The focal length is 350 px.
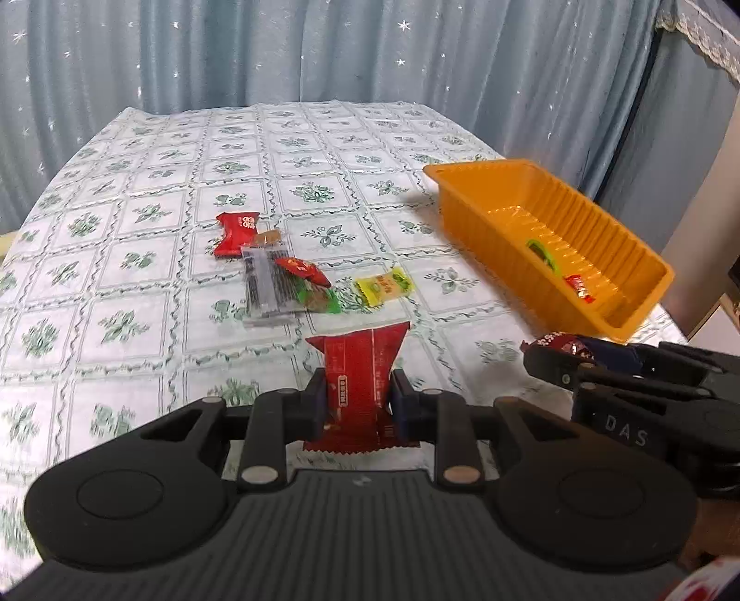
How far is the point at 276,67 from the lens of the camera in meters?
0.655

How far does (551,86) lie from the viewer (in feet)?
3.101

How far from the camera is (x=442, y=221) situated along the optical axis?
0.402m

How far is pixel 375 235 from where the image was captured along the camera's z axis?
368 mm

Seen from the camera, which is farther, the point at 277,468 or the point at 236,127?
the point at 236,127

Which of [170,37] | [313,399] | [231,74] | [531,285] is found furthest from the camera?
[231,74]

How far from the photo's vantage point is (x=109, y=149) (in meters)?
0.477

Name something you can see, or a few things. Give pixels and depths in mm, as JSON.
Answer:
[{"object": "yellow candy", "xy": [384, 287], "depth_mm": 298}, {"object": "red snack packet", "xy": [359, 370], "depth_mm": 142}, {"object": "red-and-green candy", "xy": [310, 287], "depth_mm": 271}, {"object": "table", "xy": [139, 194], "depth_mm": 377}]

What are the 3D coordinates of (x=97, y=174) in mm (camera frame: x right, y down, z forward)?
(-423, -190, 412)

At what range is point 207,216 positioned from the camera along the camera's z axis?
1.185 feet

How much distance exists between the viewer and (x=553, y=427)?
0.246ft

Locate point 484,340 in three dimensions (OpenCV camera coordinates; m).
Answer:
(0.104, 0.041, 0.279)

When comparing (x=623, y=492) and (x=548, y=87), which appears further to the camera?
(x=548, y=87)

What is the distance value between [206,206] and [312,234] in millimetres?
141

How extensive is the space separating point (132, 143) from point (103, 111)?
0.891ft

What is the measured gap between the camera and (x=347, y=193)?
0.423m

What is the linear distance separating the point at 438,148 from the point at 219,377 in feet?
1.720

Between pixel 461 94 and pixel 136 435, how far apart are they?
3.653 feet
